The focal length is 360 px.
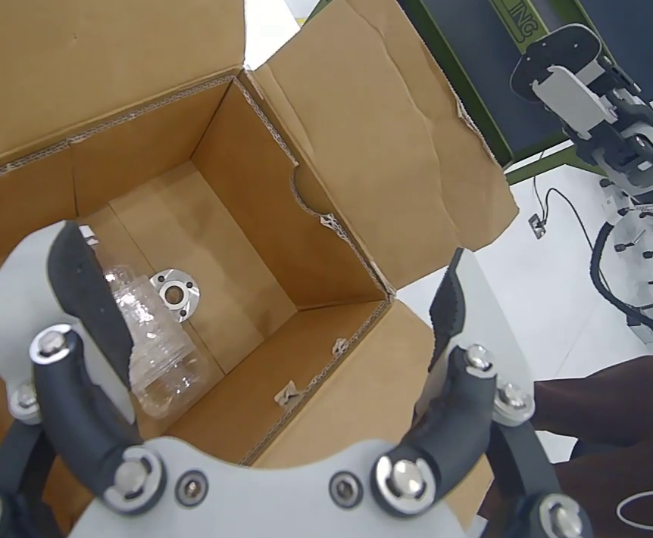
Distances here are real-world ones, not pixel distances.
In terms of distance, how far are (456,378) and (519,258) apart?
2.115 meters

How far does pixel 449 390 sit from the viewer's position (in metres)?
0.084

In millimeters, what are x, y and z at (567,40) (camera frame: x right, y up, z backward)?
(166, 156, -249)

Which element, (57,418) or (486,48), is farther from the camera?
(486,48)

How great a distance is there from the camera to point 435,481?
6.8 cm

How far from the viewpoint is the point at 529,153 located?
1.107m

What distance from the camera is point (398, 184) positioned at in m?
0.283

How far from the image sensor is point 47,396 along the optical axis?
64 millimetres

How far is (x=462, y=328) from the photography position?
98 millimetres

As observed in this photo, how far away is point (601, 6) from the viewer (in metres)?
0.957

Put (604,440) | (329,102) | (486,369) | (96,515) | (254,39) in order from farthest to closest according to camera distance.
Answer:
(604,440) → (254,39) → (329,102) → (486,369) → (96,515)

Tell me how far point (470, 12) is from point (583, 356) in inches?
73.34

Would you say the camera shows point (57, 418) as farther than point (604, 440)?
No

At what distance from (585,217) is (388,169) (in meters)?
2.715

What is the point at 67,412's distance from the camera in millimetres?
63

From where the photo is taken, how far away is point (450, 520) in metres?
0.063

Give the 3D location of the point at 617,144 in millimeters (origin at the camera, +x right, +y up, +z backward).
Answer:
(197, 85, -257)

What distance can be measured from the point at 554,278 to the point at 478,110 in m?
1.362

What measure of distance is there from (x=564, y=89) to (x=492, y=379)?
0.252 m

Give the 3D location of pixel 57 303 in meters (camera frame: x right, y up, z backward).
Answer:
(-0.061, -0.008, -0.075)

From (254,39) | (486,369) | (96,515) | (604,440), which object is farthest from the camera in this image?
(604,440)
